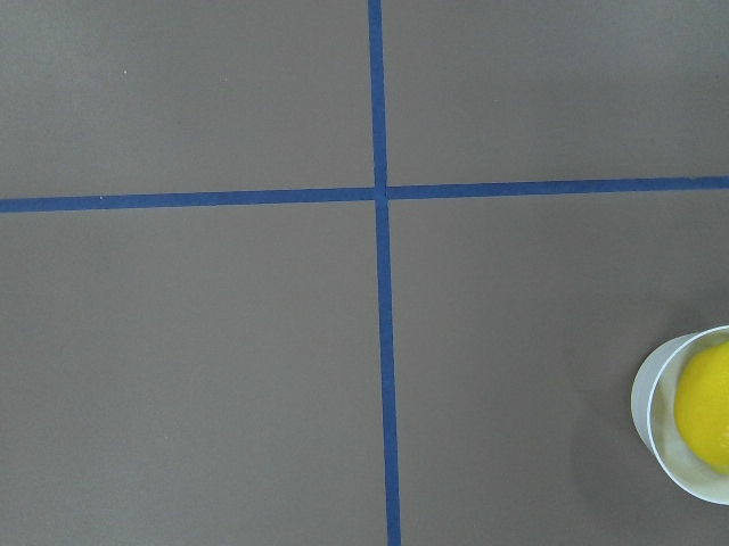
the lemon at (706, 403) distance from the point at (371, 127) (millimeters) ... 297
the bowl at (650, 400) depth (millimeters) ... 346
depth at the lemon at (706, 403) (millimeters) ... 349
estimated depth of the point at (596, 449) (millimeters) ... 392
